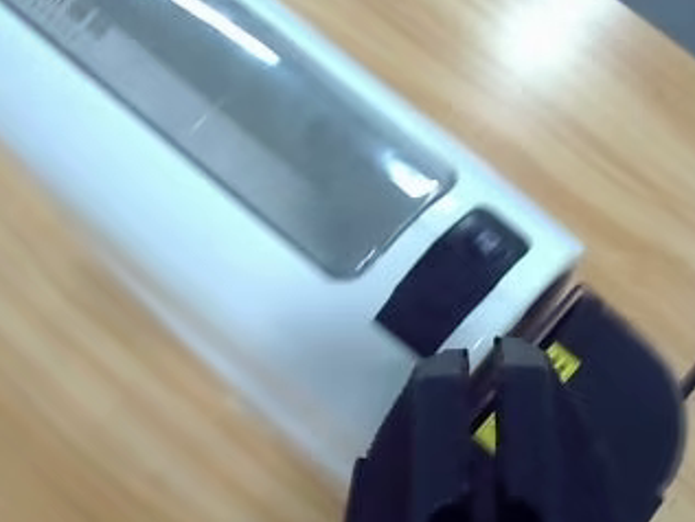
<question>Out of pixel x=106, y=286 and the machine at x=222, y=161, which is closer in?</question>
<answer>the machine at x=222, y=161</answer>
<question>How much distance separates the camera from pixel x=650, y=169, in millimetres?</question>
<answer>457 millimetres</answer>
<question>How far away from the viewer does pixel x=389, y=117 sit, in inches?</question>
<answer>8 inches</answer>
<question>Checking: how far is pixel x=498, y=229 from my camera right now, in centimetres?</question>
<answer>19 centimetres</answer>
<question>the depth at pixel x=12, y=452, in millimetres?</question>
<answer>388 millimetres</answer>
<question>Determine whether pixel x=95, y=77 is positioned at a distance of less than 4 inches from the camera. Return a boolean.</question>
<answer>false</answer>
